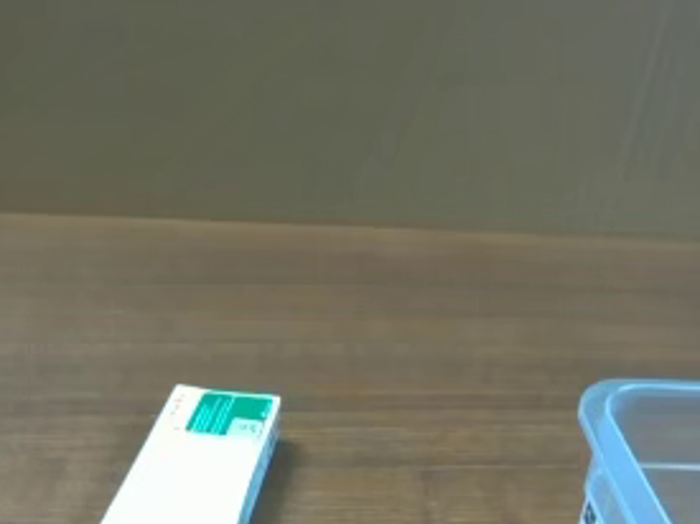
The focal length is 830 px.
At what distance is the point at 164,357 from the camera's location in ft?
1.463

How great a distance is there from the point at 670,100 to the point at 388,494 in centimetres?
38.7

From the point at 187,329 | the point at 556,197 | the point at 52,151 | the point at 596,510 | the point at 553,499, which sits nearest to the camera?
the point at 596,510

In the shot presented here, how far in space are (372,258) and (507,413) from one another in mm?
186

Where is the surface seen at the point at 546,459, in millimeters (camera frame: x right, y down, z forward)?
(94, 95, 399)

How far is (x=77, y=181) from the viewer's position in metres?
0.597

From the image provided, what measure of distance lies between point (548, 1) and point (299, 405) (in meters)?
0.327

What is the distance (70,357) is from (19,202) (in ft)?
0.690

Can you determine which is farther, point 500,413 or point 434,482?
point 500,413

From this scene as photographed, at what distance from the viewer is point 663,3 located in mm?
576

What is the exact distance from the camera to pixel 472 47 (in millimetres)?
578

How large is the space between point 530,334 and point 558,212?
0.162 meters

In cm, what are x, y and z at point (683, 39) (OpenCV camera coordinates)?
(22.6, -15.1, 58.8)

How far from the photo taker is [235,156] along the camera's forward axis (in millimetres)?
599

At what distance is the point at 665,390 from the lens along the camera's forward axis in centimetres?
27.1

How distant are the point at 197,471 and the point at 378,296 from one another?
228 millimetres

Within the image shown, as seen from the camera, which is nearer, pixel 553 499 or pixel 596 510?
pixel 596 510

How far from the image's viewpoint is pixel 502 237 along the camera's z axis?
637 mm

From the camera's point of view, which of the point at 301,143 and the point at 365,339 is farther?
the point at 301,143

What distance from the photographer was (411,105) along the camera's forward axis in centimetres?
59.2

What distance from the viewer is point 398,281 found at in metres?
0.555

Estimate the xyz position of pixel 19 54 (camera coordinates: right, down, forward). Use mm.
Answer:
(-224, -140, 554)

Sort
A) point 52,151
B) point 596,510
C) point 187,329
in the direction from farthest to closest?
point 52,151, point 187,329, point 596,510
